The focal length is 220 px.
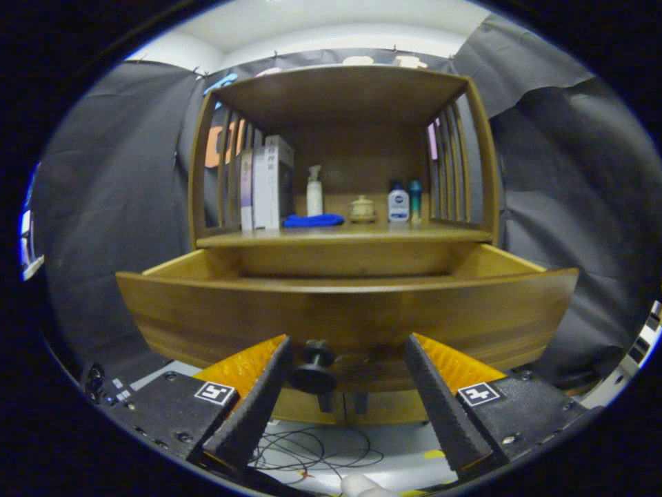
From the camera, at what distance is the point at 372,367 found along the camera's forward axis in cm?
15.3

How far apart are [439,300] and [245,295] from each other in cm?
13.9

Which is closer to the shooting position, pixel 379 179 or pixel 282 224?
pixel 282 224

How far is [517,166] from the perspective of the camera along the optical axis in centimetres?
63.1

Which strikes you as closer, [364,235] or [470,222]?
[364,235]

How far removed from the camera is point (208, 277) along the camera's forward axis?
35.9 cm

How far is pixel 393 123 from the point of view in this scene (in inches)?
22.50

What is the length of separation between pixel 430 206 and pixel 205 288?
64.1 cm

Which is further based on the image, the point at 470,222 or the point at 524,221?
the point at 524,221

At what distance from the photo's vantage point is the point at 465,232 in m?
0.331

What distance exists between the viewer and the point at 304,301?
147 mm

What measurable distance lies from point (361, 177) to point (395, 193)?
121 mm

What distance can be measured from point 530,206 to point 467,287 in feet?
2.850

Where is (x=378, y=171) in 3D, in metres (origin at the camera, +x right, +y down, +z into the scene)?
(0.140, -0.272, 0.634)

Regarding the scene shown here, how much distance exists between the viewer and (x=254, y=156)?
50.5 cm

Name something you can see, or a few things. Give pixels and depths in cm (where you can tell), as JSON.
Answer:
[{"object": "white bottle", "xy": [397, 203], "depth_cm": 61.3}, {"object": "dark round knob", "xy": [316, 366]}, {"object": "pump bottle", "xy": [314, 192], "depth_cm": 62.2}, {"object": "small lidded jar", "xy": [361, 208], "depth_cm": 58.8}, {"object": "blue cloth", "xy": [313, 220], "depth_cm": 54.1}, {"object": "shelf roof", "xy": [347, 90], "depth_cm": 38.2}]

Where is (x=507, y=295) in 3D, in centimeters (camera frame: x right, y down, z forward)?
(13.8, 4.3, 13.1)

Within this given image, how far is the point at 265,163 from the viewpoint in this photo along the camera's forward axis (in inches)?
19.82
